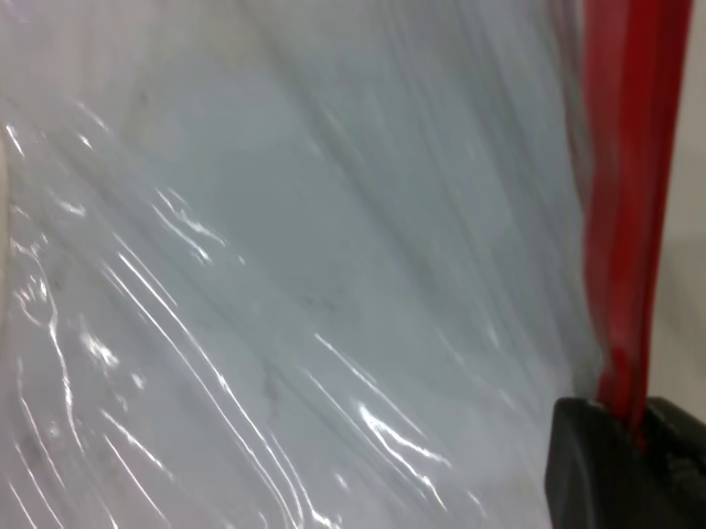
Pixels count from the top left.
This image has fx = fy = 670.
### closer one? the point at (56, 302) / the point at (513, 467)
point at (513, 467)

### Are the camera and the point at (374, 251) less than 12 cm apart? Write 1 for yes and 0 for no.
0

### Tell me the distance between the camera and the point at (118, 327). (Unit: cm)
24.2

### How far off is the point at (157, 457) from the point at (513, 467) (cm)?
12.1

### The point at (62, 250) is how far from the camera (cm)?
24.8

